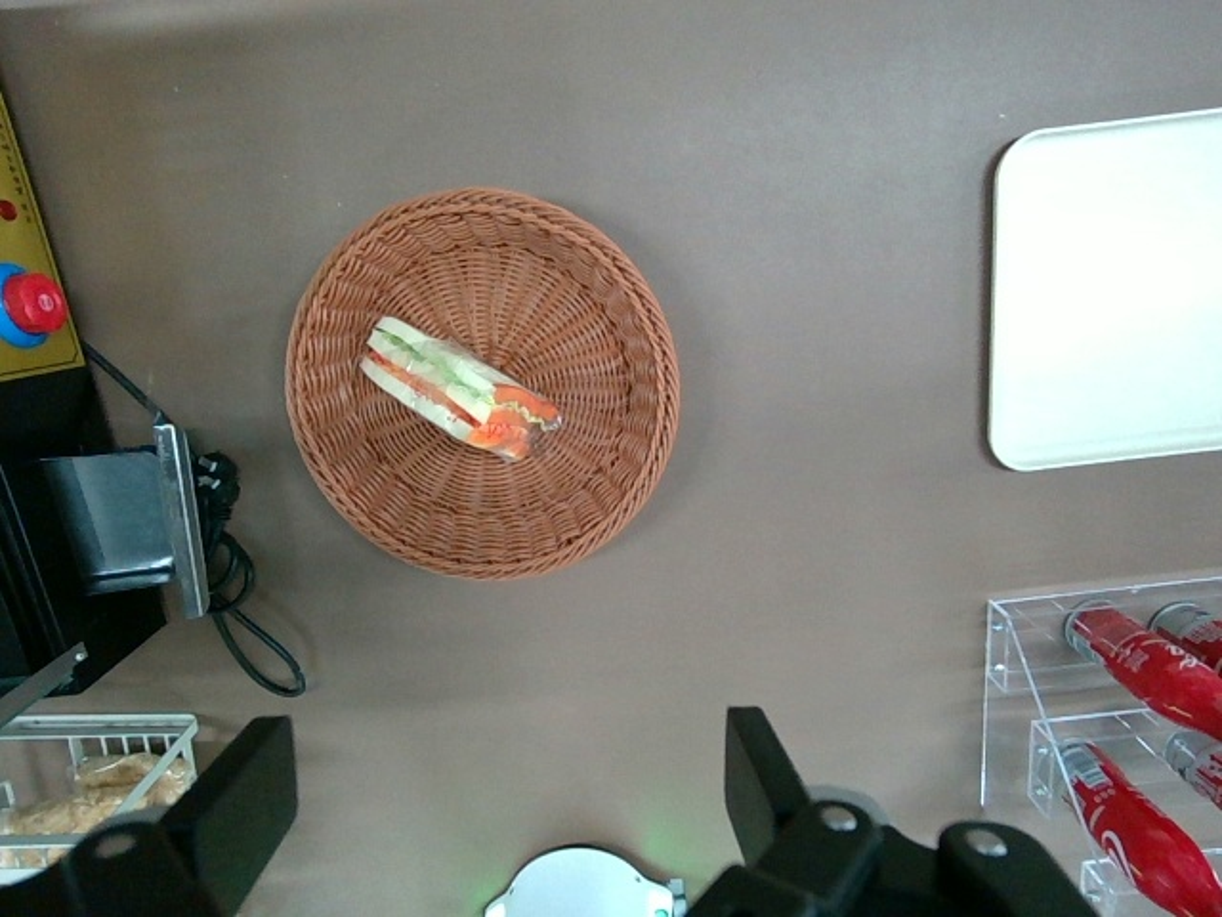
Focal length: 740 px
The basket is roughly 29 cm across.
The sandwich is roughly 5 cm across.
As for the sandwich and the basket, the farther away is the basket.
